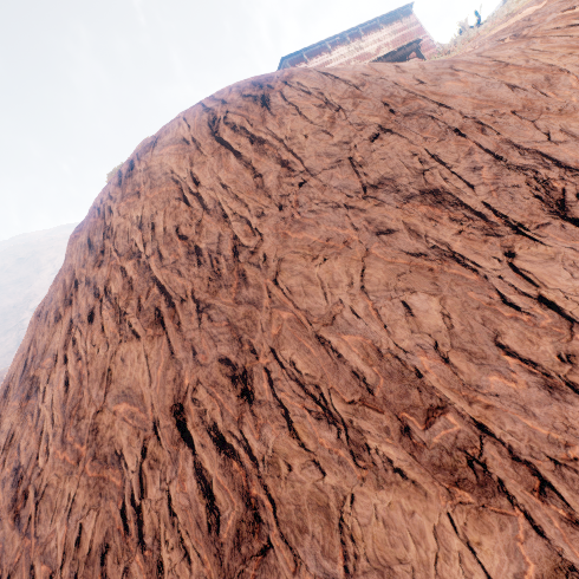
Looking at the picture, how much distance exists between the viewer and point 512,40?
6.20m

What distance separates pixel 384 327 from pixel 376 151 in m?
2.42

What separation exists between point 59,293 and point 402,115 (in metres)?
7.70

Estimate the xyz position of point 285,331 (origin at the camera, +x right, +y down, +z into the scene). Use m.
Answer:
(-0.06, 0.45, 3.97)

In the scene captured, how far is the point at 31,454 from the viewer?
523cm

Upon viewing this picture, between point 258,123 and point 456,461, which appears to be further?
point 258,123

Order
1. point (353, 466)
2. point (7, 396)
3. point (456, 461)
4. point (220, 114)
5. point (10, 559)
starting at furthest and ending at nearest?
1. point (7, 396)
2. point (220, 114)
3. point (10, 559)
4. point (353, 466)
5. point (456, 461)

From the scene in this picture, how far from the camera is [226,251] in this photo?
16.3 ft

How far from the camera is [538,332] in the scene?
328 cm

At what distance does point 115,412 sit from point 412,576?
12.2 ft

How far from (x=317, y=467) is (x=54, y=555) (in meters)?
3.32

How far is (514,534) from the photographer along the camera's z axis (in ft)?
7.82

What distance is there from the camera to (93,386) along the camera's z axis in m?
5.06

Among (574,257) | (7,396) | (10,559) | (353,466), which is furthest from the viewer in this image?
(7,396)

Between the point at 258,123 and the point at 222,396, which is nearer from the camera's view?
the point at 222,396

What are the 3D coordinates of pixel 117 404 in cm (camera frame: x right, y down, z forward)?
(-223, 149, 457)

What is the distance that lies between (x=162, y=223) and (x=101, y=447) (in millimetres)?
3401

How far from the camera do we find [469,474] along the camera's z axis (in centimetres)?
269

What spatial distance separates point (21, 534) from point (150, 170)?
5.91m

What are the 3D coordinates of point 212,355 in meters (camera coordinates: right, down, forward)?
(-0.90, 0.76, 4.20)

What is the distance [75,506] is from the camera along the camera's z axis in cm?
405

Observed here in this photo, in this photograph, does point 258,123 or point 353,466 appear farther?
point 258,123

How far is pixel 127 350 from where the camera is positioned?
5.03 metres
